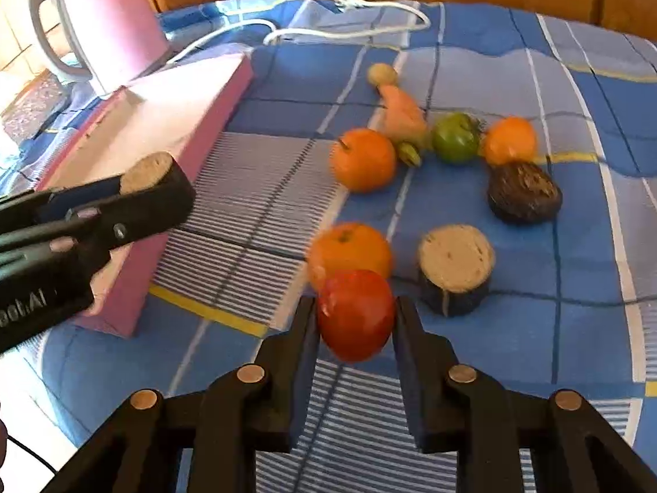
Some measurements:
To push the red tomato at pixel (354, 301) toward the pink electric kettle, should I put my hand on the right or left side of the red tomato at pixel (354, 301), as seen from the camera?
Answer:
right
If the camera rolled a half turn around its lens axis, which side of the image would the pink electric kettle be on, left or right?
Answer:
right
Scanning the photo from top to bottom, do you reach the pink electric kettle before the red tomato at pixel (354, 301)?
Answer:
yes
